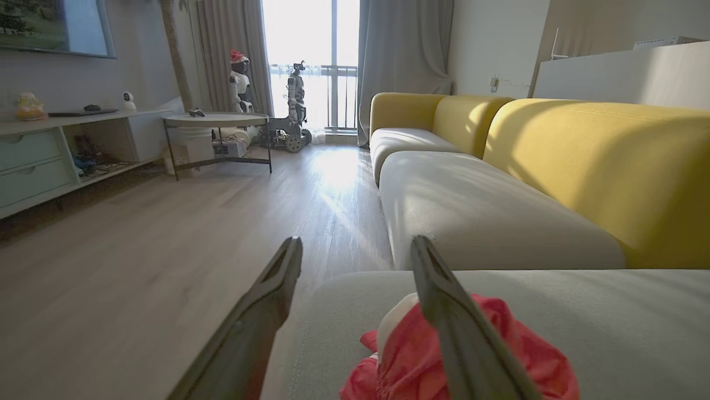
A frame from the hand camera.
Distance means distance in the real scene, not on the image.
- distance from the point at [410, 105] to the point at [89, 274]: 2543 mm
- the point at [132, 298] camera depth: 929 mm
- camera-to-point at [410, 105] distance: 2651 mm
